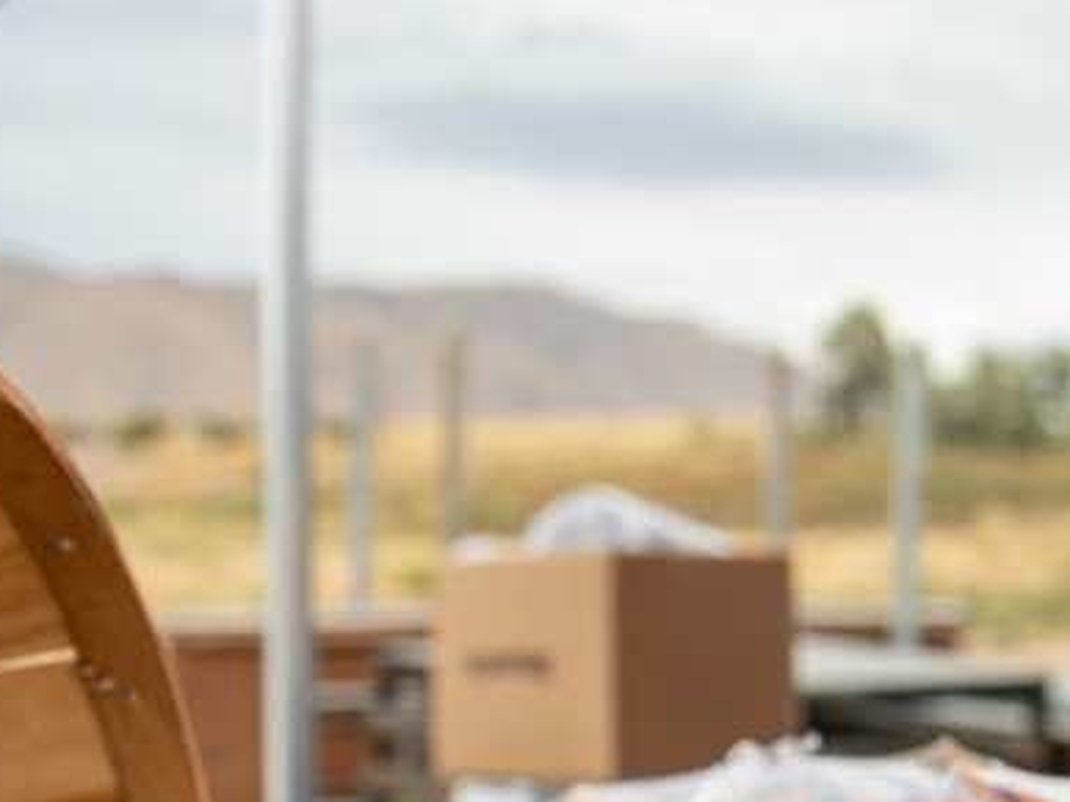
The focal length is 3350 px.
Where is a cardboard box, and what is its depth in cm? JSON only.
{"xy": [606, 662], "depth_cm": 424.7}
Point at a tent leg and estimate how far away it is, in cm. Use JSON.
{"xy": [286, 424], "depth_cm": 411.2}
